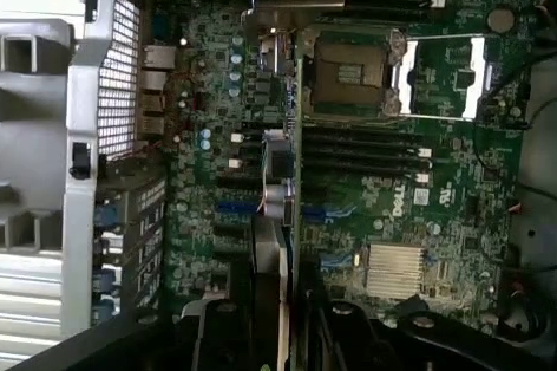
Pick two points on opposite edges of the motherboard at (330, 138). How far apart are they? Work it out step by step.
Physical size ≈ 28.8 cm
Endpoints: (158, 129), (519, 149)
Size in pixels = √((519 - 158)² + (149 - 129)²) = 362 px
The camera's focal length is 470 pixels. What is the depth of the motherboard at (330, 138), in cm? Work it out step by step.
Distance from the camera = focal length × physical size / size in pixels = 470 × 28.8 / 362 = 37.4 cm
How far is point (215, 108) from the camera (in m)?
0.383
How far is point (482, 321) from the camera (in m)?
0.381
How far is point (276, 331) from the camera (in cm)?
13.5
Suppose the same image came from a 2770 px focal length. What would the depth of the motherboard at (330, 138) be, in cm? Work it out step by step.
Distance from the camera = focal length × physical size / size in pixels = 2770 × 28.8 / 362 = 220.4 cm
